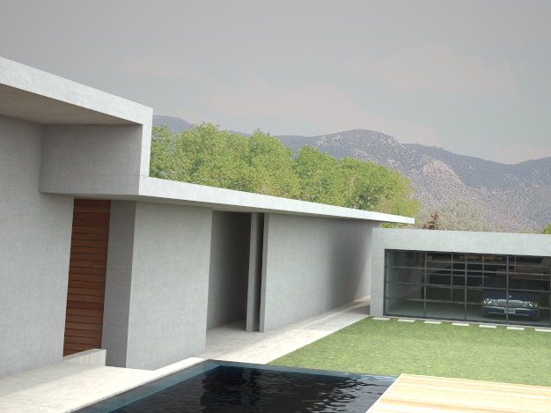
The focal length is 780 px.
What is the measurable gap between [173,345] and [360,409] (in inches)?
256

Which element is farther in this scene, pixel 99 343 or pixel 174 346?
pixel 174 346

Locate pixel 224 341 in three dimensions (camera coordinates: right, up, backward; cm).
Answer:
(-114, -304, -1804)

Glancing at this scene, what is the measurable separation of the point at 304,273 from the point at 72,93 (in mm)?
15293

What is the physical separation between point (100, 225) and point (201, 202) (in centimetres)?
227

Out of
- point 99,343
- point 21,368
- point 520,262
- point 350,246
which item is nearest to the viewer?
point 21,368

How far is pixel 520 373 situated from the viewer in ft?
49.9

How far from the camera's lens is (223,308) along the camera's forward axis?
21.1m

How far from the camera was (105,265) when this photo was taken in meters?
13.6

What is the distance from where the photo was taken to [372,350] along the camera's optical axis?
57.9 ft

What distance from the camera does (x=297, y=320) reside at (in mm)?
22575

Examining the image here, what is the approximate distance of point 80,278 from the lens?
1376cm

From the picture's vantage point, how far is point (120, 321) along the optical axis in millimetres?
13206

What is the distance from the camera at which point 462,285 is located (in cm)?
2430

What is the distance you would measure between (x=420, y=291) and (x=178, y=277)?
11763mm

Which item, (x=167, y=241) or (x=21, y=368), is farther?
(x=167, y=241)

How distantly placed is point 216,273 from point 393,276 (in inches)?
273

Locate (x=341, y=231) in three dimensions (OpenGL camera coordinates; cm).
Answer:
(235, -86, -2759)

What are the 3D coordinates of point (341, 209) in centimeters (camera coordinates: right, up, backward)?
(176, -7, -2091)

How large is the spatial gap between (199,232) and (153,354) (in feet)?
9.01

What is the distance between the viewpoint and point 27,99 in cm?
838

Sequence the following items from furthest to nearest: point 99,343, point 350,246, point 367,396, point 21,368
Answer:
point 350,246
point 99,343
point 21,368
point 367,396

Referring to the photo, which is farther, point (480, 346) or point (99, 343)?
point (480, 346)
